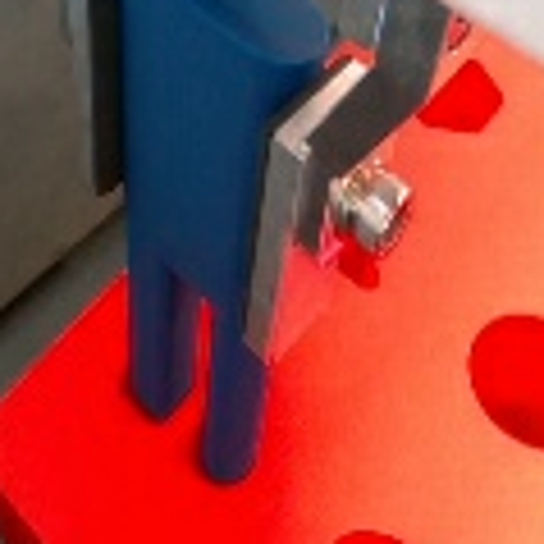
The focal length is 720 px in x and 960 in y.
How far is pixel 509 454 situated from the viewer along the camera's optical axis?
7.74 inches

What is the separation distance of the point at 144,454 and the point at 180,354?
0.024 m

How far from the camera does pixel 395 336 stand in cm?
21.5

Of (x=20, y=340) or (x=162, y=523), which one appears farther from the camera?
(x=20, y=340)

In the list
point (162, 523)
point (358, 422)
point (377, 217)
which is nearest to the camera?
point (377, 217)

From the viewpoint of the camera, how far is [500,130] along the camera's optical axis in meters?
0.264

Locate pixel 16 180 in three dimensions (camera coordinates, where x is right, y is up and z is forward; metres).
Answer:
(-0.099, 0.027, 0.269)

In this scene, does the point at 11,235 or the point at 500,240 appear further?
the point at 11,235

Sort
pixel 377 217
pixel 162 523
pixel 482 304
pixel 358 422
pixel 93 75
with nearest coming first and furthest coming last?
pixel 377 217 < pixel 93 75 < pixel 162 523 < pixel 358 422 < pixel 482 304

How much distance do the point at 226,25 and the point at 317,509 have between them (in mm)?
101

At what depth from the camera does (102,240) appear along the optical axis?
29.5cm

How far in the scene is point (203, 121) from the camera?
131 mm

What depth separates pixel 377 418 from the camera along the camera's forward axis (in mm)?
199

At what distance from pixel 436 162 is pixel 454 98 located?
4.6 cm

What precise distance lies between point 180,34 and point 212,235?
0.030 m

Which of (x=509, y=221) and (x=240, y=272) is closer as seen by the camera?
(x=240, y=272)

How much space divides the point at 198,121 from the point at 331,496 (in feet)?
0.289

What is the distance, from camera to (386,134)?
0.396 feet

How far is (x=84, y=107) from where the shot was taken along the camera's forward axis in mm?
146

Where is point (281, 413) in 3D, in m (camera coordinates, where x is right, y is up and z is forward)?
(0.002, -0.029, 0.198)

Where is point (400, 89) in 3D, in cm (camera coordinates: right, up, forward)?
(1.8, 2.0, 11.4)

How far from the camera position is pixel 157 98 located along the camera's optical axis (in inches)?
5.41

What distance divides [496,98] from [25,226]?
178mm
